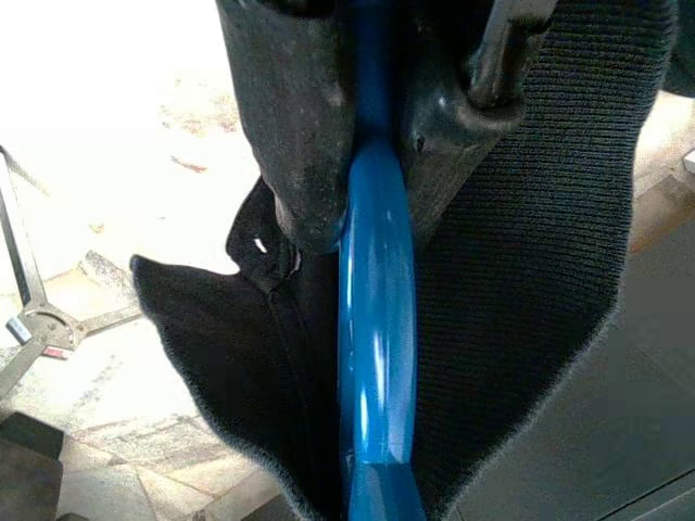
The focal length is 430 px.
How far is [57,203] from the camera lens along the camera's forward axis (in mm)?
766

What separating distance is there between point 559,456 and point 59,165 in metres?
0.914

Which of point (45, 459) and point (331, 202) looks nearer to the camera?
point (331, 202)

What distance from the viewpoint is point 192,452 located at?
1.162 metres

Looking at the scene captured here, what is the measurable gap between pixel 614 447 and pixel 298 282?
0.647 m

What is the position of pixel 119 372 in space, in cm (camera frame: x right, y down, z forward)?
(-51.7, 24.1, 98.6)

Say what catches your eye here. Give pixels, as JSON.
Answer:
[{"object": "blue hanger", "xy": [375, 358]}]

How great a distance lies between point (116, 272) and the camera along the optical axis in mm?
855

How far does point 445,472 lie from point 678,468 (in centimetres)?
62.3

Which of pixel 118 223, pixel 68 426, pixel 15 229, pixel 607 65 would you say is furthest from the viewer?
pixel 68 426

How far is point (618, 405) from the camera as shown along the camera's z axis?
2.009 feet

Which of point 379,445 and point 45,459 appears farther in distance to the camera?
point 45,459

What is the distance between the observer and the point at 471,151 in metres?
0.059

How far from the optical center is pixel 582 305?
0.292 feet

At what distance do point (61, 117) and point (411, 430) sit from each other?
82.8 cm

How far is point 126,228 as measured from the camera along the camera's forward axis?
812 millimetres

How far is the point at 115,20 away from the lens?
2.091ft

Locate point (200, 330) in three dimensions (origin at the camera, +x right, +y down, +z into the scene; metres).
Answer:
(-0.030, 0.013, 0.090)
